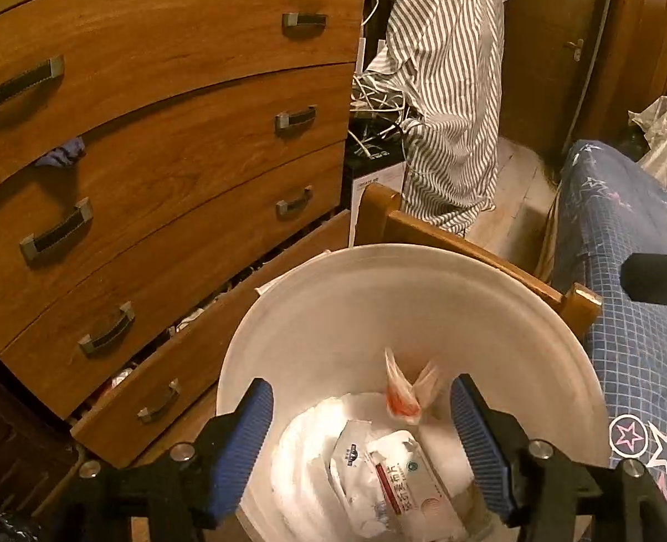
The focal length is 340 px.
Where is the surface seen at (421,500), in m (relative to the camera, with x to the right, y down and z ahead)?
(0.073, 0.197, 0.238)

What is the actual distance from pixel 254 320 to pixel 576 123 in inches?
93.60

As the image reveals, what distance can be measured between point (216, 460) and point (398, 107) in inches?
35.34

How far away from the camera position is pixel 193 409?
632 millimetres

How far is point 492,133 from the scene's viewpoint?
1249 mm

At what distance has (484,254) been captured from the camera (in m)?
0.275

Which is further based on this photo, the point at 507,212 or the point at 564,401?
the point at 507,212

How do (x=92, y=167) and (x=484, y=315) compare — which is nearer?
(x=484, y=315)

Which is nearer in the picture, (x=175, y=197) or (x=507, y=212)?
(x=175, y=197)

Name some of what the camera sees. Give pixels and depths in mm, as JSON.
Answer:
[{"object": "dresser", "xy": [138, 158], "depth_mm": 351}, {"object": "white bin", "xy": [316, 312], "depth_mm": 245}, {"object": "white wrapper", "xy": [405, 495], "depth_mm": 243}]

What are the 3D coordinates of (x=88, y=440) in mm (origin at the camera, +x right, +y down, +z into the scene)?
(-403, 254, 391)

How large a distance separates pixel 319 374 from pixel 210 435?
21.1 cm

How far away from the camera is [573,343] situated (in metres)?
0.184

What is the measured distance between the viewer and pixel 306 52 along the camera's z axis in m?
0.476

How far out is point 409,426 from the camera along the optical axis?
290 millimetres

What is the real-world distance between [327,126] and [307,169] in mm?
96

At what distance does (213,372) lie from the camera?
2.077ft

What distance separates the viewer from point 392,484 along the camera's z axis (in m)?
0.247
